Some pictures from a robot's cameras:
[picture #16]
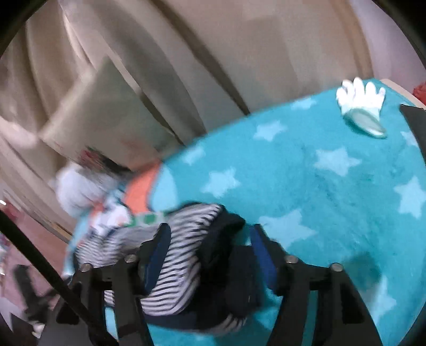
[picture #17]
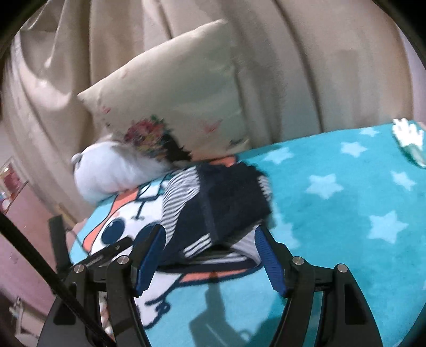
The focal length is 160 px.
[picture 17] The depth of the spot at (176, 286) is 17.7 cm.
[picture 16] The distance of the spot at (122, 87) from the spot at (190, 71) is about 12.1 cm.
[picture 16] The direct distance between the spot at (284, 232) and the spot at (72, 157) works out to 47.2 cm.
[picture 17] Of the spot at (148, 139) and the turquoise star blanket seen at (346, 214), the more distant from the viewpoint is the spot at (148, 139).
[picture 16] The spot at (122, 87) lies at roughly 21.2 cm from the camera.
